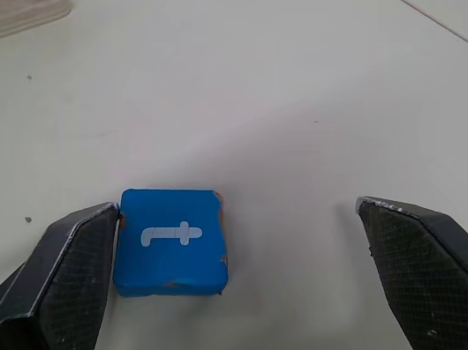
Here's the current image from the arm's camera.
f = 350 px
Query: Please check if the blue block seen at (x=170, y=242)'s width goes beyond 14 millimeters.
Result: Yes
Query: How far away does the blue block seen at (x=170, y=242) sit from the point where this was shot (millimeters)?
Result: 97 millimeters
